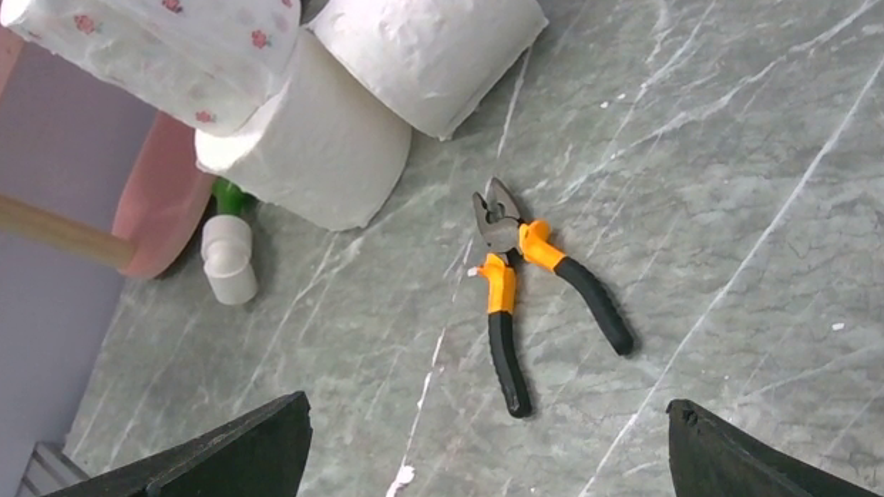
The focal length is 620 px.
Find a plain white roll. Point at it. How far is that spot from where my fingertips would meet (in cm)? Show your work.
Where the fingertips would meet: at (484, 409), depth ≈ 14.9 cm
Plain white roll: at (313, 157), depth ≈ 39.1 cm
Ahead = object depth − fingertip depth = 39.1 − 14.9 = 24.2 cm
Right of the fingertips ≈ -11.8 cm
Down from the fingertips ≈ -12.9 cm
Straight-line distance = √(ahead² + right² + down²) = √(24.2² + (-11.8)² + (-12.9)²) = 29.9 cm
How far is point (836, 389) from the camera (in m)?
0.240
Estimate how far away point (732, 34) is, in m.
0.311
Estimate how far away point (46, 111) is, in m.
0.657
